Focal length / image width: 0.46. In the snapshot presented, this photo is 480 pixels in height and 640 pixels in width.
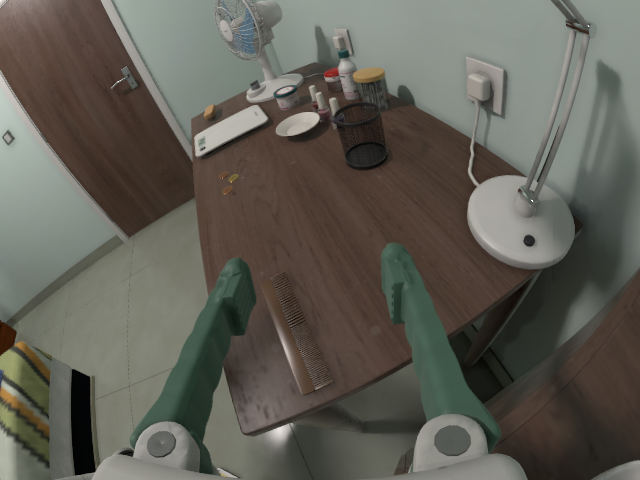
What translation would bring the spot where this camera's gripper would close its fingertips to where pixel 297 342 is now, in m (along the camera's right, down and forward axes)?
(-0.025, 0.102, 0.169)

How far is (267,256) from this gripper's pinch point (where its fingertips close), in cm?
28.4

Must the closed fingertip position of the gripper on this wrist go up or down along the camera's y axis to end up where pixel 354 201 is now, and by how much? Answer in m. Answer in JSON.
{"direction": "up", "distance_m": 0.084}

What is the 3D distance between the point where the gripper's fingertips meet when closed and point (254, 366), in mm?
226

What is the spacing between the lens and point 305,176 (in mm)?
551

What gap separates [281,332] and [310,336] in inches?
1.52

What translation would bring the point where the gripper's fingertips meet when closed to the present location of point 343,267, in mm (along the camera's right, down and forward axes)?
(34, 15, 223)

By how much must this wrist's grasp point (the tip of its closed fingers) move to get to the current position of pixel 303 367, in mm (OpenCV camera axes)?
(-17, 124, 144)

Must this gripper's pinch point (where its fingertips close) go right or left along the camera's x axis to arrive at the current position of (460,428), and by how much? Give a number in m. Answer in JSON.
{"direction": "right", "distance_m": 0.037}

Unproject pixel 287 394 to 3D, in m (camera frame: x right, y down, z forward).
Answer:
(-0.037, 0.176, 0.306)

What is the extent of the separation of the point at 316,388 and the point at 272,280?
0.167 meters

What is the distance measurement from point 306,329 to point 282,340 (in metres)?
0.033

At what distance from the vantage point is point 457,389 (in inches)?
2.87

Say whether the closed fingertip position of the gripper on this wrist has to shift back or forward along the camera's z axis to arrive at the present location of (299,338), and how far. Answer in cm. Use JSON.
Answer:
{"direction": "forward", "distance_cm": 17.0}

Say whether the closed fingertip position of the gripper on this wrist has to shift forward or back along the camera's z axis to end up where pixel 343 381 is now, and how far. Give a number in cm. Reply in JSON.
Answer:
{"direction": "forward", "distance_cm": 12.5}

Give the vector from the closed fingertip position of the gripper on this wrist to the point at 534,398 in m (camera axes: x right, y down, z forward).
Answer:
(0.199, 0.123, 0.019)

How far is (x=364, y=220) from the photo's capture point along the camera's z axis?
1.448 ft

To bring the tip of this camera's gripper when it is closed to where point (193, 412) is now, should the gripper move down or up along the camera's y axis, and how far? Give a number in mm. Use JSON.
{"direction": "down", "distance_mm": 36}

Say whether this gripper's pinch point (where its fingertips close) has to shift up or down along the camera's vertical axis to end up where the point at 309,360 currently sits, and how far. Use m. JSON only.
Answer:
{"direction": "down", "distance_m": 0.118}

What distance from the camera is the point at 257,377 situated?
32.8cm
